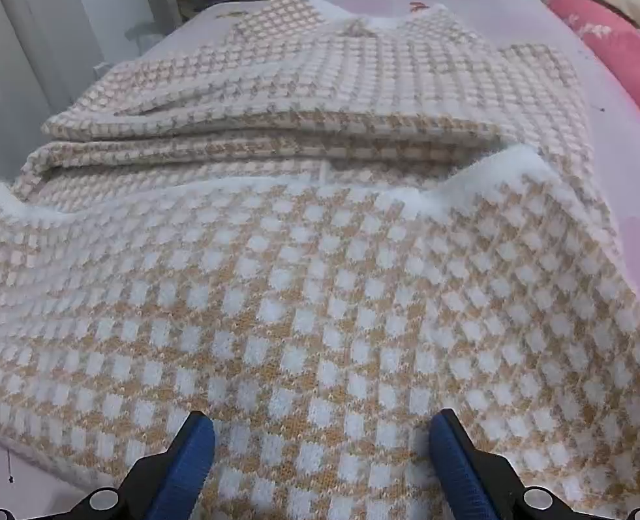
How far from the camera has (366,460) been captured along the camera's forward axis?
107mm

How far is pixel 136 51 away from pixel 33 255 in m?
1.71

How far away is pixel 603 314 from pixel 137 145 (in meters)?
0.29

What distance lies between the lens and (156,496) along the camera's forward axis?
68mm

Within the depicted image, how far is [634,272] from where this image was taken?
0.17 meters

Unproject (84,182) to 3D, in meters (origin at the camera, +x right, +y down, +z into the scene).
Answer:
(-0.178, -0.066, 0.265)

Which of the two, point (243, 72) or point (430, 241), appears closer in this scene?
point (430, 241)

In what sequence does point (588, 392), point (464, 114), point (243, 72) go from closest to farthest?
point (588, 392)
point (464, 114)
point (243, 72)

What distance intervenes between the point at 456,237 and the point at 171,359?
122 millimetres

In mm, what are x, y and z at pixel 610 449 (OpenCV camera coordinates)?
(100, 60, 98)

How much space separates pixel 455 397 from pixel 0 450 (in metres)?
0.22

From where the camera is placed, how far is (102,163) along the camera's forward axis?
0.26 metres

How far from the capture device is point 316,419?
11.4 centimetres

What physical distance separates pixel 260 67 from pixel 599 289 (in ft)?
0.86

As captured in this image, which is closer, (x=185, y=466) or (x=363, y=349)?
(x=185, y=466)

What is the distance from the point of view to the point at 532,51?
28.0 cm

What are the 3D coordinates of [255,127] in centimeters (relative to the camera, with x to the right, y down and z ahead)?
(-3.8, -7.9, 22.6)

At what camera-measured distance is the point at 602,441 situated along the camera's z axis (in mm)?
101

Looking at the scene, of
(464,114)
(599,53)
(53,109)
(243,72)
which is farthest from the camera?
(53,109)

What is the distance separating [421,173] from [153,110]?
0.21 m

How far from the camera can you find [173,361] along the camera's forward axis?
0.426ft

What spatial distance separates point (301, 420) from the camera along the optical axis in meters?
0.11

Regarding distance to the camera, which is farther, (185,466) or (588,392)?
(588,392)
